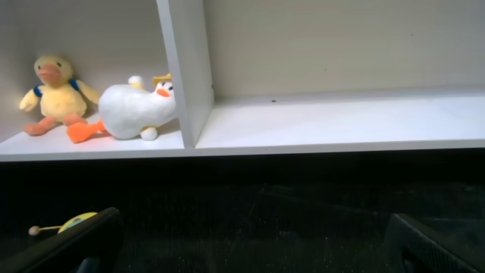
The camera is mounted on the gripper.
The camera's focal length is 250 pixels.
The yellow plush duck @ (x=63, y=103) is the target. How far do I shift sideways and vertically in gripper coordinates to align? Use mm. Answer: Left 302mm / down 69mm.
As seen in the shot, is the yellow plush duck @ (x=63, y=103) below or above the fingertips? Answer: Above.
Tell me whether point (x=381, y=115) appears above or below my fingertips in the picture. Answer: Above.
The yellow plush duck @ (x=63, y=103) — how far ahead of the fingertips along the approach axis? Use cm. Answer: 30.9cm.
